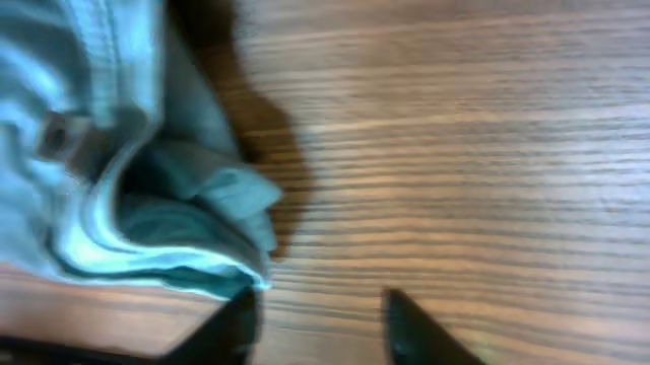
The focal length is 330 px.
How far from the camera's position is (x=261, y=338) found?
0.24 m

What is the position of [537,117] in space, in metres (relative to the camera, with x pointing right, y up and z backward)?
(0.071, 0.021, -0.108)

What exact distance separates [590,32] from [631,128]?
3.6 centimetres

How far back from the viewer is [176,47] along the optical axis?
0.11 metres

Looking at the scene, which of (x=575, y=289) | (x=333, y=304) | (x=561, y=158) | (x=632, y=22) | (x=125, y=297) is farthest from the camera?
(x=125, y=297)

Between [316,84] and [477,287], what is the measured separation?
124mm

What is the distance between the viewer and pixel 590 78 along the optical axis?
0.10 meters

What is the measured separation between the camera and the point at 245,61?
12.0 centimetres

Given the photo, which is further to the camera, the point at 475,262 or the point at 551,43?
the point at 475,262

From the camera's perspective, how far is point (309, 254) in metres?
0.17

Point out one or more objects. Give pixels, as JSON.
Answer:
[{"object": "blue shirt", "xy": [102, 152]}]

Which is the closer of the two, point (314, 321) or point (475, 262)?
point (475, 262)

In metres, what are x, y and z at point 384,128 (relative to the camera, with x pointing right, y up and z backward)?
(0.023, 0.020, -0.123)

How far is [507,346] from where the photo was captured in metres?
0.18

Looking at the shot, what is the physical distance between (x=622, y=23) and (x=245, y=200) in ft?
0.45

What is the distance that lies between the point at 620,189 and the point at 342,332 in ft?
0.53

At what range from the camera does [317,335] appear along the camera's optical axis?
0.22 m

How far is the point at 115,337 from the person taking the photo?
30.8 centimetres
